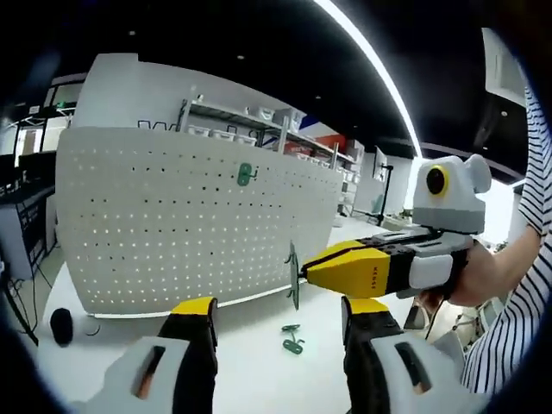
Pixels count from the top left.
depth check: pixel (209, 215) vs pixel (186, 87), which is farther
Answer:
pixel (186, 87)
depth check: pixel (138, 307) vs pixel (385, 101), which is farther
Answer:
pixel (385, 101)
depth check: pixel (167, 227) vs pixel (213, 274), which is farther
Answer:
pixel (213, 274)
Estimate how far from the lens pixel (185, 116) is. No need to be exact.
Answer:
168 cm
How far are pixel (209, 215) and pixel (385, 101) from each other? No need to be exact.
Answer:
366 cm
